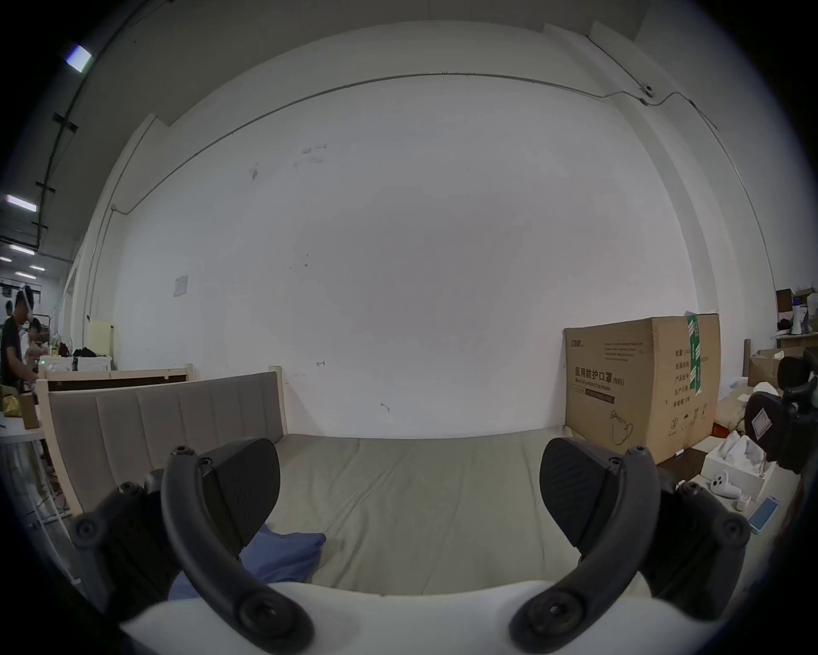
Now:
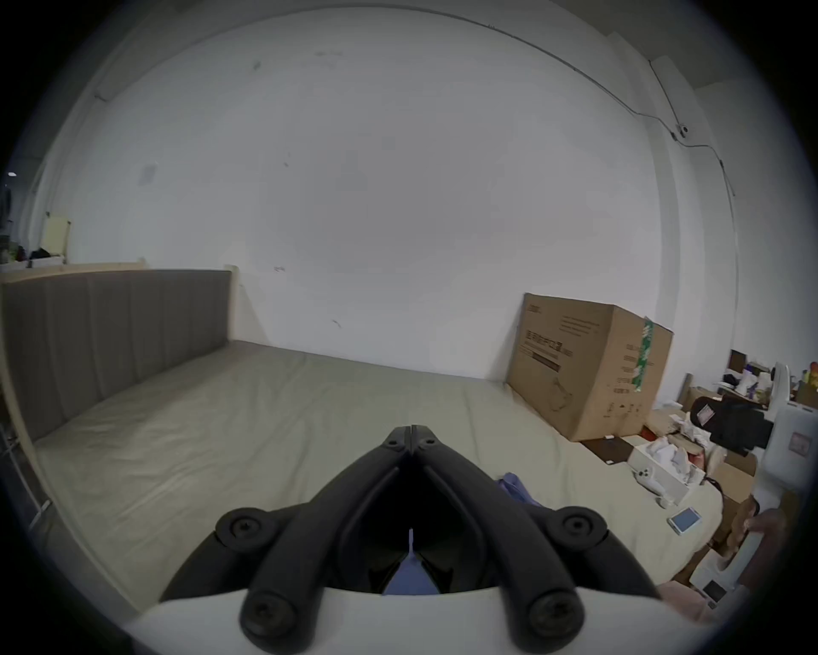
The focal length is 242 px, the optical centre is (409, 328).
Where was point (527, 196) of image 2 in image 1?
[536, 230]
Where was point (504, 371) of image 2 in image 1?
[562, 414]
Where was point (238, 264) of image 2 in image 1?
[281, 364]
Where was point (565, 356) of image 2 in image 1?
[616, 385]
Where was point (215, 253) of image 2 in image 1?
[257, 355]
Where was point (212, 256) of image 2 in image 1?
[255, 358]
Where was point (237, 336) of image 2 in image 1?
[291, 430]
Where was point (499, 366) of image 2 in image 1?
[555, 410]
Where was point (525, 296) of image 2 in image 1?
[565, 332]
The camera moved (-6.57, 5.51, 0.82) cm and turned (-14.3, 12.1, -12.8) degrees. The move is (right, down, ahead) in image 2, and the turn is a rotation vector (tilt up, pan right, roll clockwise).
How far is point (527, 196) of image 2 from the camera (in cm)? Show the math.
In image 1: (536, 230)
Lens distortion: too large to triangulate
Estimated depth ≈ 110.6 cm
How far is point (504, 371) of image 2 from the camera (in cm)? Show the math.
In image 1: (562, 414)
Lens distortion: too large to triangulate
Estimated depth ≈ 126.3 cm
